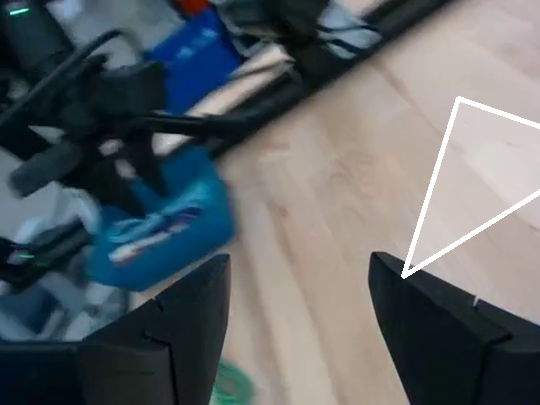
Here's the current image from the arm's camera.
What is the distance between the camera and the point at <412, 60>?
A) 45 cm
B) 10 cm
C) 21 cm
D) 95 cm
A
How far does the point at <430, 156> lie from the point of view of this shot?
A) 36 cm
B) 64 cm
A
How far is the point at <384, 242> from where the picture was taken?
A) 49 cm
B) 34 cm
B
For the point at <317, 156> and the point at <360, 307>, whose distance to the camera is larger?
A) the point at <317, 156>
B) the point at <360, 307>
A
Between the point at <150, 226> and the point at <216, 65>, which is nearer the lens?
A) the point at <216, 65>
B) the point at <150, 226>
B
